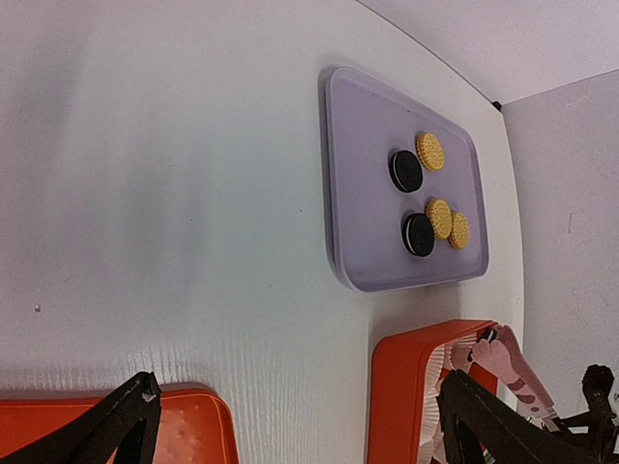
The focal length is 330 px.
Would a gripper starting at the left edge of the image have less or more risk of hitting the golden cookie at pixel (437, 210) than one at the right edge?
Less.
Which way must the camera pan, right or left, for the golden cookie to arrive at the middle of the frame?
Right.
